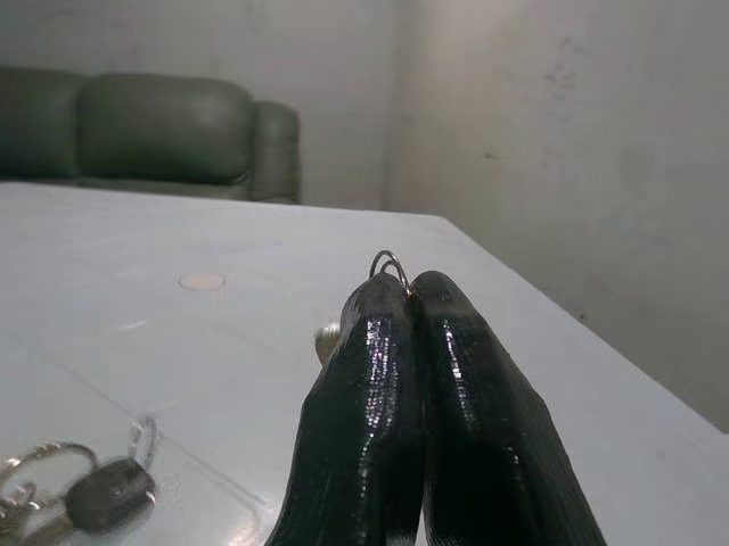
<question>Point x=541, y=49 closer than point x=582, y=375?
1: No 2: Yes</question>
<answer>1: No</answer>
<question>the depth at point x=471, y=316?
1: 50 mm 2: 33 mm 3: 118 mm 4: 77 mm</question>
<answer>4: 77 mm</answer>
<question>What is the distance between the camera and point x=175, y=395?
1: 155 mm 2: 295 mm 3: 1072 mm 4: 562 mm</question>
<answer>2: 295 mm</answer>
<question>How distant is point x=582, y=375 from point x=545, y=131?
1: 327 mm 2: 112 mm 3: 558 mm 4: 191 mm</question>
<answer>3: 558 mm</answer>
<question>From where this photo was taken, how far away is point x=47, y=509?
1: 115 mm 2: 198 mm 3: 343 mm</question>
<answer>2: 198 mm</answer>
<question>I want the depth gap: how far behind point x=123, y=385 is point x=545, y=131?
1: 302 mm 2: 500 mm</question>
<answer>2: 500 mm</answer>
